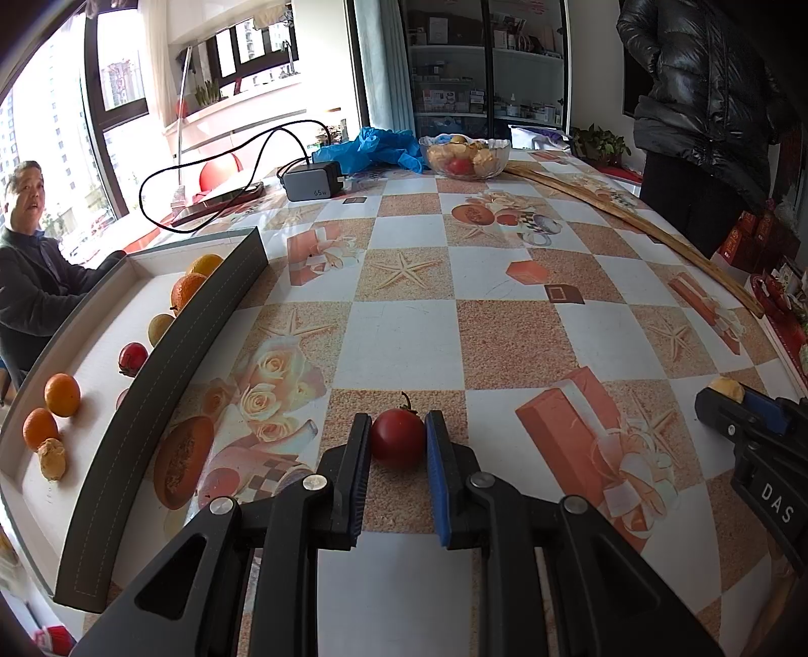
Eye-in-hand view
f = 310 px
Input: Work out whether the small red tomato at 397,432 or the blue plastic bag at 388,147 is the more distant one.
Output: The blue plastic bag is the more distant one.
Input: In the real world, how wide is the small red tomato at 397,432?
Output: Something like 2.2 centimetres.
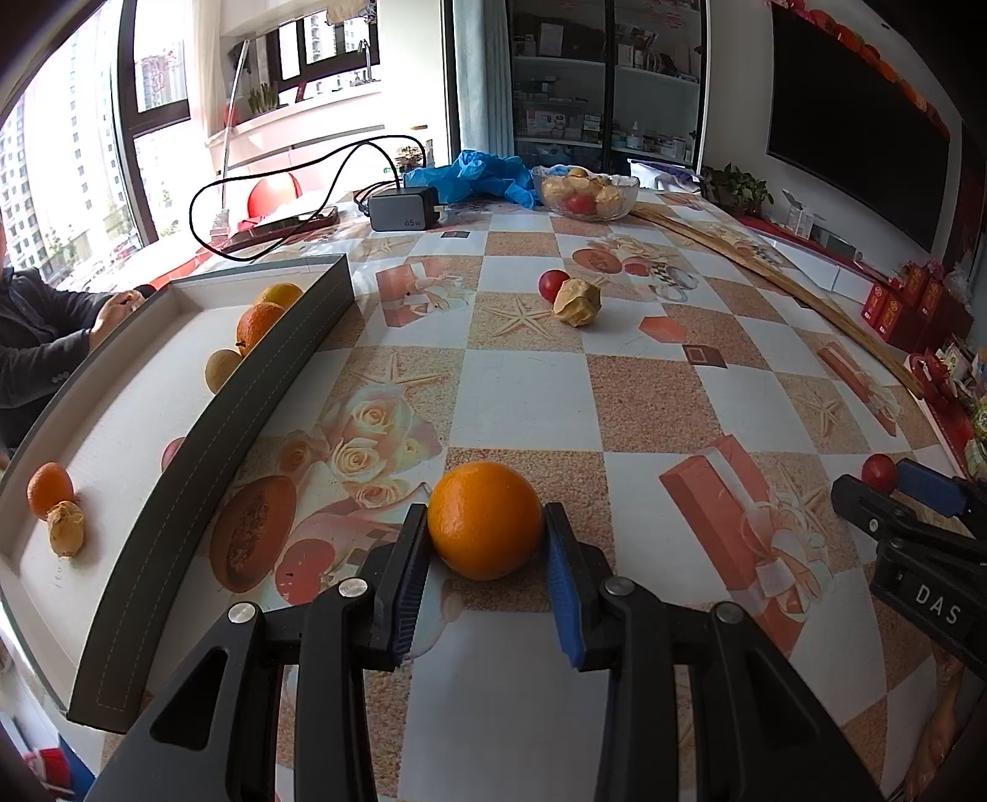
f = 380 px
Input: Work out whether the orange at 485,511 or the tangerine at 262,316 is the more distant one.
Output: The tangerine is the more distant one.
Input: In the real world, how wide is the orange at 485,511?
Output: Something like 3.2 centimetres.
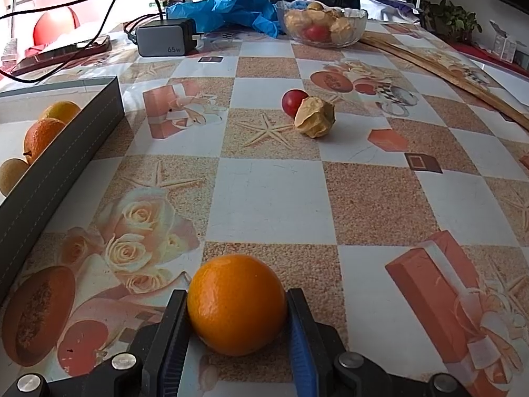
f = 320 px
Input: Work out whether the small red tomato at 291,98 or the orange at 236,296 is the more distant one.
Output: The small red tomato is the more distant one.
